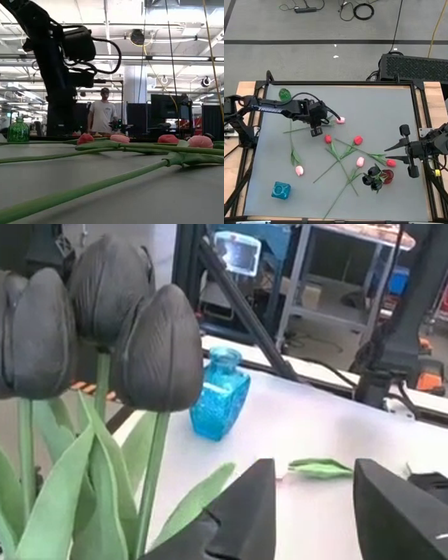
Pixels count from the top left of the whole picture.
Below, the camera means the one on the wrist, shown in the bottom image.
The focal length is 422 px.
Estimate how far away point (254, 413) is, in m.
0.681
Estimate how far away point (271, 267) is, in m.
2.740
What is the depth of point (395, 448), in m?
0.678
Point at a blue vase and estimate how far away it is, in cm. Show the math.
Location: (220, 399)
Endpoints: (206, 437), (236, 350)
Apparent span = sqrt((236 - 206)^2 + (437 - 350)^2) = 92 px
Physical span ≈ 13.0 cm
Distance = focal length * physical span / apparent span = 422 * 13.0 / 92 = 59.6 cm
